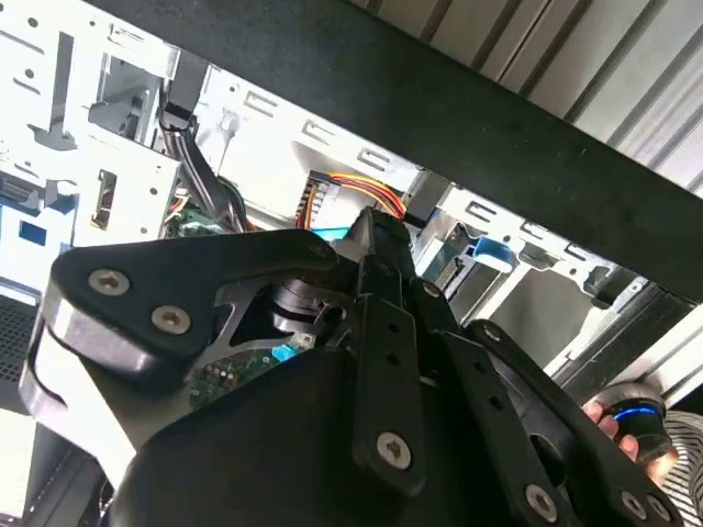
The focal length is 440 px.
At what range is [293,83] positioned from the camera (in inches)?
5.63

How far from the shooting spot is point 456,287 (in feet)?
0.679

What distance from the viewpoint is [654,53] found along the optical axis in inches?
11.39

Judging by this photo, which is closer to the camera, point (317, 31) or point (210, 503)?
point (210, 503)

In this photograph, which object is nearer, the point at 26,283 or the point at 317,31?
the point at 317,31

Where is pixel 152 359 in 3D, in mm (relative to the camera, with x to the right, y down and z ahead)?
(-30, 15, 66)

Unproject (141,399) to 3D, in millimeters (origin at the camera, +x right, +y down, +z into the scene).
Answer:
(-32, 21, 67)

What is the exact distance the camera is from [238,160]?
0.340 metres

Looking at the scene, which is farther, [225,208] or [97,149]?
[225,208]

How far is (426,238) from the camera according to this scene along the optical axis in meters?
0.215

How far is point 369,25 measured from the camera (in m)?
0.133

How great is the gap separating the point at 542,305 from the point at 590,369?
72 mm

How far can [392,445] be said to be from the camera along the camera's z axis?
0.212 ft

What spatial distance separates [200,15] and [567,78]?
26.3 cm

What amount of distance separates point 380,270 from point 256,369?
333 millimetres

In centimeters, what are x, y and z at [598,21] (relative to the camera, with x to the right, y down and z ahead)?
(16.2, -15.7, 28.1)

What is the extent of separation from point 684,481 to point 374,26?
2.991 feet

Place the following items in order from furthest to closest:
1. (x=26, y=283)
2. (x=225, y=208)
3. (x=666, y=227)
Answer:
(x=225, y=208) > (x=26, y=283) > (x=666, y=227)

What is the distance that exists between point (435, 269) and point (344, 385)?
13.9 centimetres

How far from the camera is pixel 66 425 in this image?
7.2 cm

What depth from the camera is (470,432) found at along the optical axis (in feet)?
0.258

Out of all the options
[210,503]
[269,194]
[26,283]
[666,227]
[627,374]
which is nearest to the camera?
[210,503]
